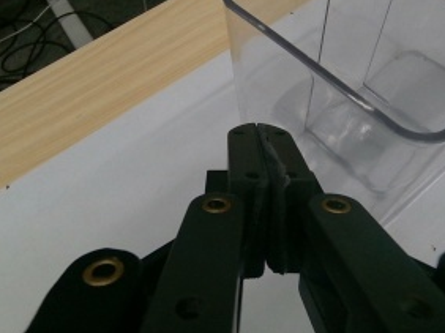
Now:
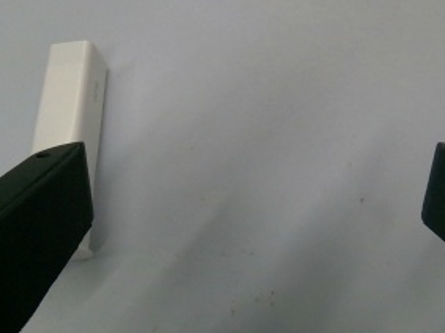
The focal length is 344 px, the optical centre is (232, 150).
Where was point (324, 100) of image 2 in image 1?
out of view
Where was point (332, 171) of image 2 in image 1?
out of view
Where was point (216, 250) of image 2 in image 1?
out of view
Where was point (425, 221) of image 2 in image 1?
on the gripper
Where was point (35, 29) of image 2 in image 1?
out of view
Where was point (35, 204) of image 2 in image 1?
on the gripper
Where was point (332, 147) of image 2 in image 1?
out of view
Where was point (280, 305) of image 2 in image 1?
out of view
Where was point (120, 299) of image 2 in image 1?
out of view
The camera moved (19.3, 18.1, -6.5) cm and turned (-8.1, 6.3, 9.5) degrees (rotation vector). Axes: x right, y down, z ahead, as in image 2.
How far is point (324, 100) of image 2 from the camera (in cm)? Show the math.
Same point in image 1: out of view, so can't triangulate
Depth by eye ≈ 15.1 cm
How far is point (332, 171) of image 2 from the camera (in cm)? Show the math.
Same point in image 1: out of view, so can't triangulate
Depth by eye ≈ 13.9 cm
